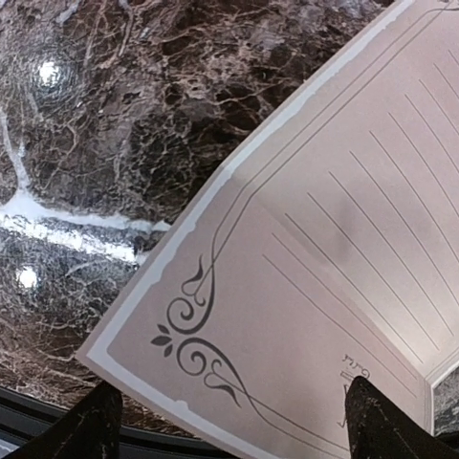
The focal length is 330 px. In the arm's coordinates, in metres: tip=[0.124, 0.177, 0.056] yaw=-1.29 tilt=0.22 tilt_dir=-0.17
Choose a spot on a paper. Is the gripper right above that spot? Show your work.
Paper: pixel (368, 234)
Spot straight below the gripper: (234, 396)
Offset right in the picture ≈ 0.063 m
Offset up in the picture ≈ 0.038 m
Picture right, in the arm's axes = (cos(yaw), sin(yaw)) = (cos(-1.29), sin(-1.29)) = (0.277, -0.961)
Picture up, in the arm's axes = (-sin(yaw), cos(yaw)) = (0.961, 0.277)
Move = offset right · picture right + offset up · picture up = 0.063 · (0.277, -0.961) + 0.038 · (0.961, 0.277) = (0.054, -0.050) m
Target = tip + move = (0.124, 0.177) + (0.054, -0.050) = (0.178, 0.127) m
Distance to move = √(0.054² + (-0.050)²) = 0.074 m
Lined up (within 0.02 m)? 0.074 ≥ 0.02, so no
